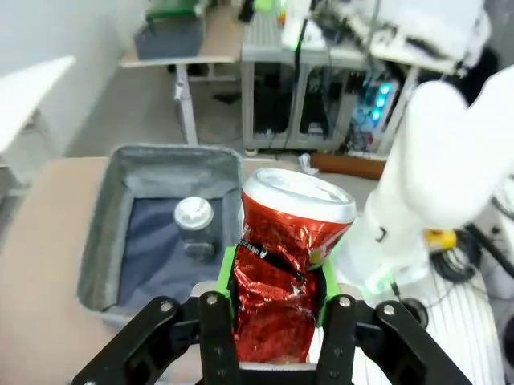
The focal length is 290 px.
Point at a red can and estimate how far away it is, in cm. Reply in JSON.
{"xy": [292, 217], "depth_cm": 11.6}
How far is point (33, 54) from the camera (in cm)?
133.5
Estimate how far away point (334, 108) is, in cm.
172.1
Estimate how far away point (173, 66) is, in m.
2.483
